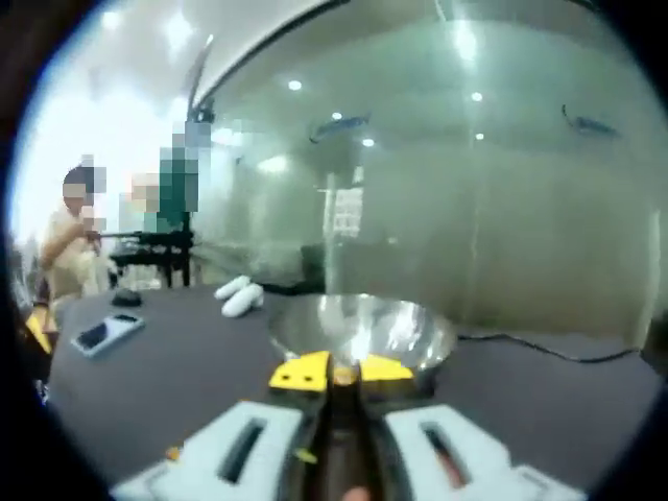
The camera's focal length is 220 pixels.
Q: Which has more distance from the camera: the spot at (293, 149) or the spot at (392, 197)?
A: The spot at (293, 149)
Q: In this picture, how far from the camera is the spot at (223, 216)?
A: Approximately 108.8 cm
Q: Estimate the camera's range to the spot at (476, 101).
A: Approximately 38.3 cm
Q: the depth at the spot at (243, 381)?
A: Approximately 21.6 cm
Q: How far is the spot at (453, 385) from where the picture was taken?
A: Approximately 22.3 cm
Q: Judging from the image, how far is the spot at (392, 197) from the spot at (293, 149)?
A: Approximately 44.1 cm
